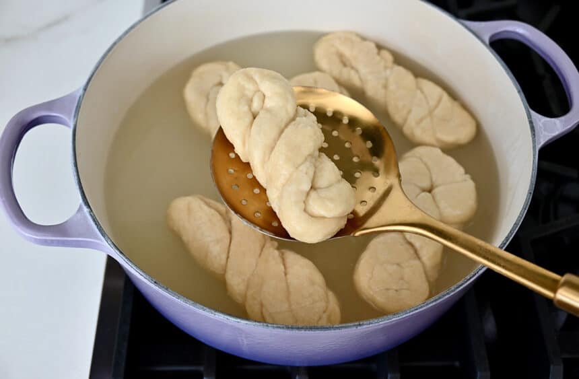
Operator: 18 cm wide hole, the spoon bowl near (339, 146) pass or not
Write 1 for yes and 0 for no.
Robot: 1
